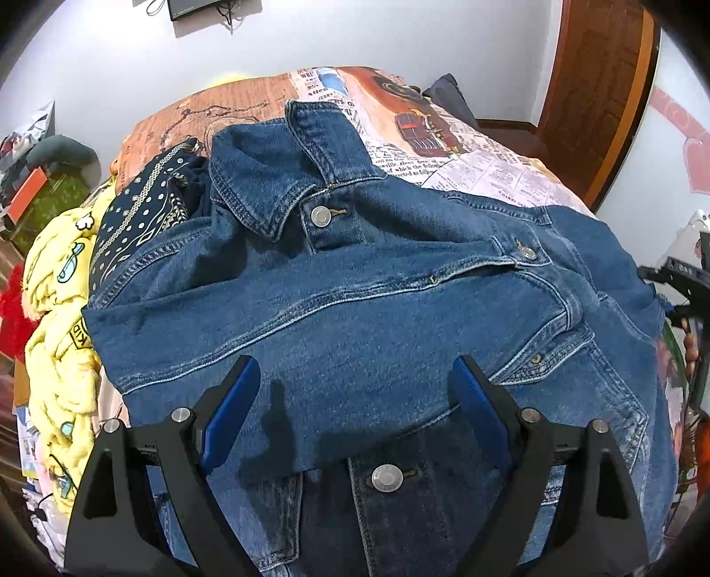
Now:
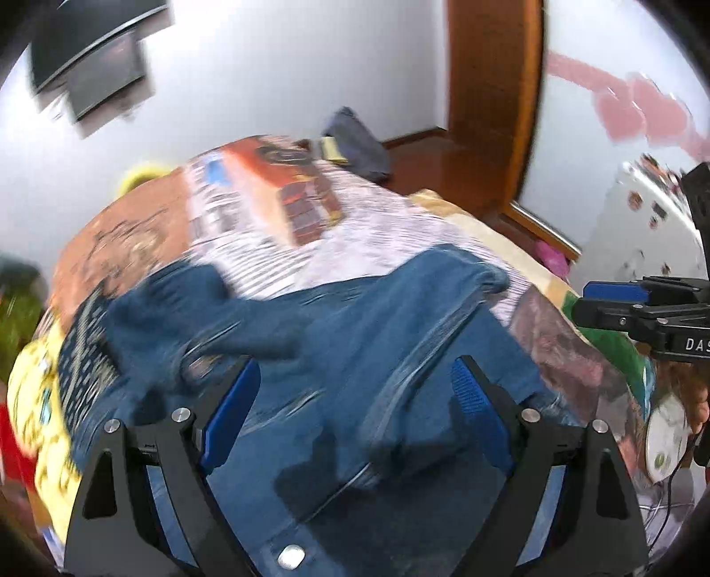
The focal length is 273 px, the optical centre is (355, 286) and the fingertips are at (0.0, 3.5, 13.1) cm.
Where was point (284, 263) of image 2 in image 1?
[412, 163]
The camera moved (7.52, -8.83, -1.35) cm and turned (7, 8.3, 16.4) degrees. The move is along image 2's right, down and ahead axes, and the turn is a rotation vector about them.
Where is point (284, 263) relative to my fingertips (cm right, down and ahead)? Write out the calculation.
In image 1: (412, 163)
Lens distortion: too large to triangulate
Estimated depth ≈ 33.4 cm
Right of the camera ≈ -9.0 cm
Down from the camera ≈ -2.8 cm
Offset = (right, down, depth) − fingertips = (-9.0, -2.8, 33.4) − (0.0, 3.5, 13.1) = (-9.0, -6.3, 20.3) cm
Would closing now pinch that exact spot? no
